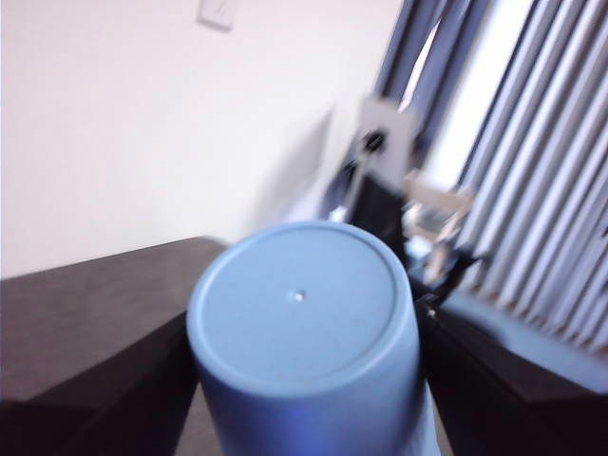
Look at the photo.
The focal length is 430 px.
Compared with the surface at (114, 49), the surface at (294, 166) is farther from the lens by 58.6 centimeters.
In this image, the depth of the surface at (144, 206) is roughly 86.4 centimeters.
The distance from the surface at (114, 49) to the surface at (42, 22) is 11.0 centimeters.
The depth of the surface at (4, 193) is 63.8 centimeters.
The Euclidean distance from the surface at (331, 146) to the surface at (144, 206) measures 69.5 centimeters.
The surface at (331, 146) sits 139.0 centimeters from the camera.
